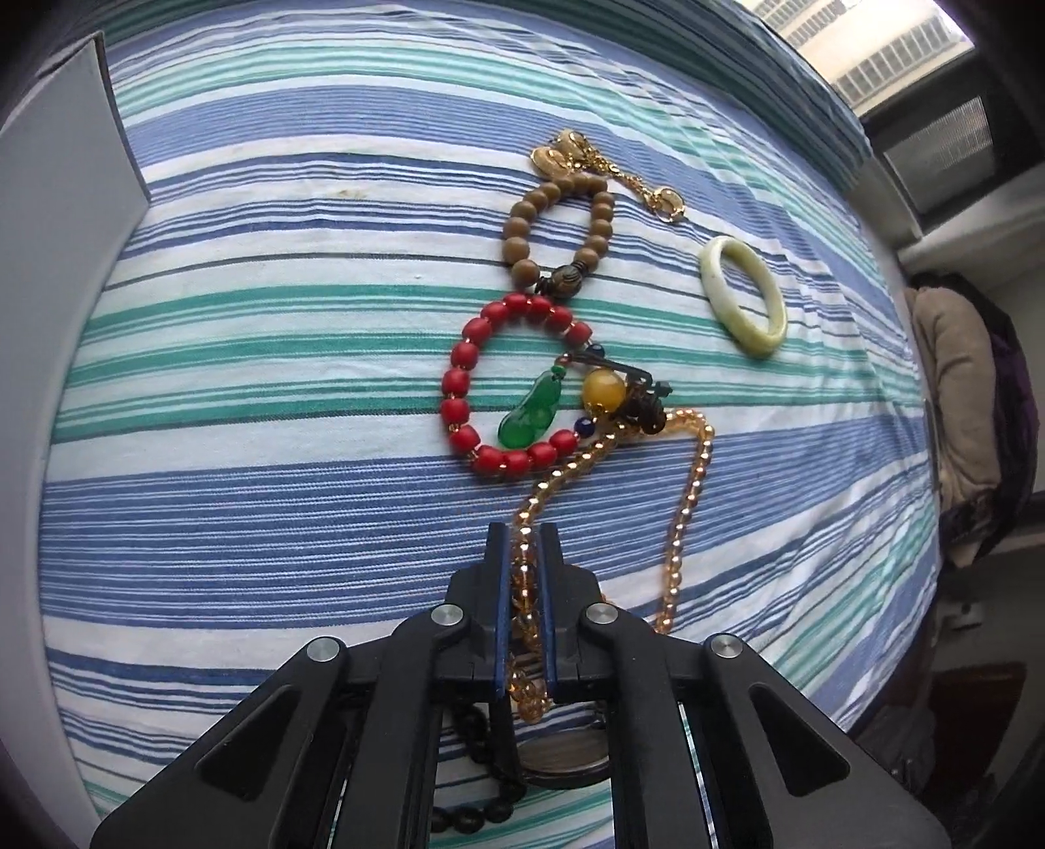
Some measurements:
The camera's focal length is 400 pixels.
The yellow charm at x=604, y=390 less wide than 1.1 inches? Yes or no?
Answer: yes
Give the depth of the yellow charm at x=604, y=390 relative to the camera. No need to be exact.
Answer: 6 inches
